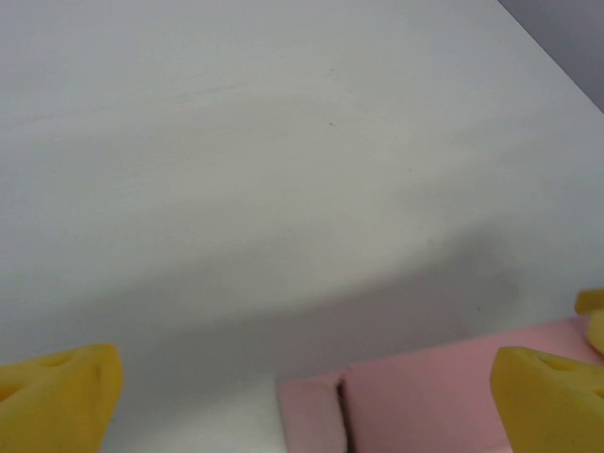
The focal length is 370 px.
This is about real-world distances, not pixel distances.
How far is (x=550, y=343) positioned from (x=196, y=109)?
290 mm

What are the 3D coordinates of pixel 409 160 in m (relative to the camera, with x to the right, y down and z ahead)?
(0.104, -0.062, 0.348)

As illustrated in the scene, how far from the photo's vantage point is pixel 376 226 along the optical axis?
304 mm

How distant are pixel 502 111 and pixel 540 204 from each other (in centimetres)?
12.3

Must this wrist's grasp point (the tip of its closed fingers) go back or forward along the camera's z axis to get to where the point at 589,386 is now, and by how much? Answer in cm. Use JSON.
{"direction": "back", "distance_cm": 2.4}

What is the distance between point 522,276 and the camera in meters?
0.32

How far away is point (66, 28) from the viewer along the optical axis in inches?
12.51

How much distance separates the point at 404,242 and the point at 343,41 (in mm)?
244

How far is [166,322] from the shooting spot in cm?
23.1

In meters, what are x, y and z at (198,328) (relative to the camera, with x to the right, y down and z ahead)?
(-0.064, 0.065, 0.234)

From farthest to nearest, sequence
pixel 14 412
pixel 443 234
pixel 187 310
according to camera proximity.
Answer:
pixel 443 234 → pixel 187 310 → pixel 14 412

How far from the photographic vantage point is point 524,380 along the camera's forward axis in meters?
0.08

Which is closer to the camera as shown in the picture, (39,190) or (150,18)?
(39,190)

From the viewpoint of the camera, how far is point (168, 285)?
24.1 centimetres

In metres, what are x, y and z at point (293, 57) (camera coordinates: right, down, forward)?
(-0.006, -0.172, 0.374)

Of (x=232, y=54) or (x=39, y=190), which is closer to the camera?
(x=39, y=190)

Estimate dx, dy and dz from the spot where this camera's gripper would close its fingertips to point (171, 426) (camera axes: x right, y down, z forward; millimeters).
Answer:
(-74, 78, 113)

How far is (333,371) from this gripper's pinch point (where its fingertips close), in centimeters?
16.2

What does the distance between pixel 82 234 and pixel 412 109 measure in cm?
32.3

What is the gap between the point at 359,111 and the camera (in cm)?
36.2

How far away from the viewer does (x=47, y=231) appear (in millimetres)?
237

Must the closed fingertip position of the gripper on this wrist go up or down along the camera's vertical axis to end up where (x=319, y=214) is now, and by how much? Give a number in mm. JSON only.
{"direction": "up", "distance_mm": 44}

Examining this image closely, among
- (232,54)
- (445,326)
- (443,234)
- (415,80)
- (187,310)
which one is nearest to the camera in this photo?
(187,310)

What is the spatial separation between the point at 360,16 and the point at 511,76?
8.01 inches

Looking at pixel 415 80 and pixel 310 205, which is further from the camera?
pixel 415 80

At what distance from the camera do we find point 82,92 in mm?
293

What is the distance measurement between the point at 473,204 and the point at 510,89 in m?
0.20
